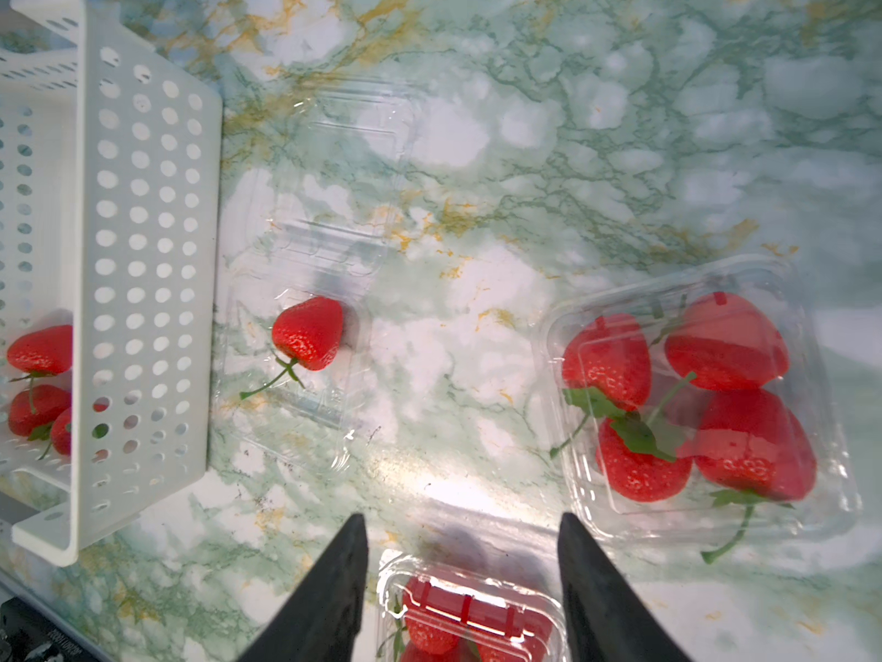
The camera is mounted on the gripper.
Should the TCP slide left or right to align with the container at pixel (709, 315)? right
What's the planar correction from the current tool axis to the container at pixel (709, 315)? right 10.2 cm; up 2.4 cm
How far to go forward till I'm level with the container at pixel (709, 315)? 7.3 cm
